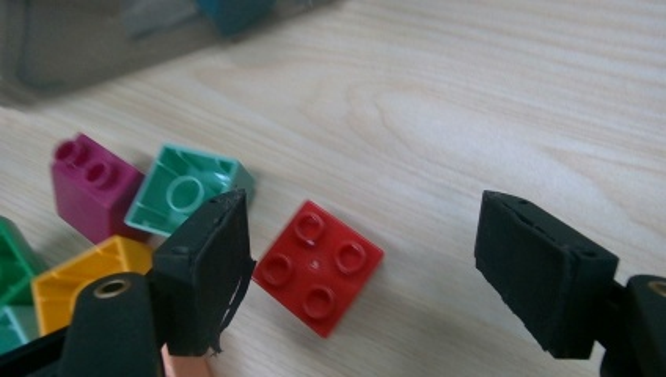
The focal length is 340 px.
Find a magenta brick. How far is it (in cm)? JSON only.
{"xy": [84, 184], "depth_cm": 11.5}
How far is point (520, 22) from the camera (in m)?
0.152
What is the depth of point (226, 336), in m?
0.122
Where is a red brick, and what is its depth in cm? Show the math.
Pixel: (318, 266)
Opposite edges: (286, 309), (346, 226)
Apparent span = √((346 - 286)² + (309 - 226)²) = 102 px
Actual span ≈ 3.2 cm
Depth = focal length × actual span / apparent span = 340 × 3.2 / 102 = 10.7 cm
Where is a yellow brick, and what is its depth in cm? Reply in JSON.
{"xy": [66, 285], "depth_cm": 11.7}
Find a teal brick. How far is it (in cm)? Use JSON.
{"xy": [184, 190], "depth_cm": 12.3}
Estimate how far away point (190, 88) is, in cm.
16.2
